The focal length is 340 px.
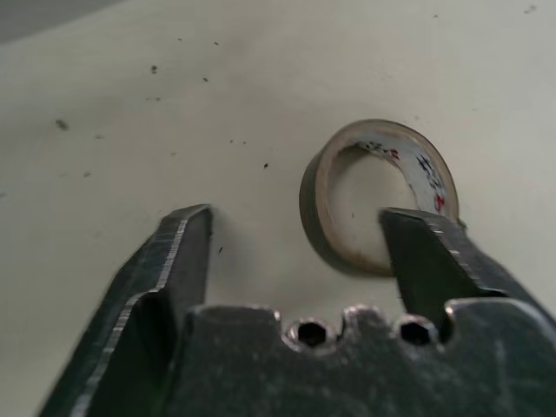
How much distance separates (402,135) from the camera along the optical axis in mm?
119

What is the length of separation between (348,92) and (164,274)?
102 millimetres

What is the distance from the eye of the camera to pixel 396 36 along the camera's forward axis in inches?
5.52

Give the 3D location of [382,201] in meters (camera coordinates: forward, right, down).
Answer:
(0.123, 0.040, -0.002)

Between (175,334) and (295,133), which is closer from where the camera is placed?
(175,334)

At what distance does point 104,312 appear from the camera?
0.058m

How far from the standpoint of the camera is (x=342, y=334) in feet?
0.193

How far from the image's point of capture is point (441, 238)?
0.073m

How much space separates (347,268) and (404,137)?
0.050 meters

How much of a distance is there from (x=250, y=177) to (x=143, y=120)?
0.040m

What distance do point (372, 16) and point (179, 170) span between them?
10.1 cm

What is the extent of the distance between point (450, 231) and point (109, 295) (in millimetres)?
71

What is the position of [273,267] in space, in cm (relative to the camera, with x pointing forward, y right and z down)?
(11.3, 0.0, 2.0)

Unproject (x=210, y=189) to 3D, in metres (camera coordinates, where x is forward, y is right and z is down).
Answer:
(0.113, -0.020, -0.005)

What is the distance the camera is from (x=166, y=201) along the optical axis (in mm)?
109

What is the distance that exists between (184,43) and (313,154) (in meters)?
0.060

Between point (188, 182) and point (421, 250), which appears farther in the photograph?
point (188, 182)

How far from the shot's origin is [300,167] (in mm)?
123

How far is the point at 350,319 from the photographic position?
60 mm

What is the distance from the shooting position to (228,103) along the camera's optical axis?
0.119m

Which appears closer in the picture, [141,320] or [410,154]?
[141,320]
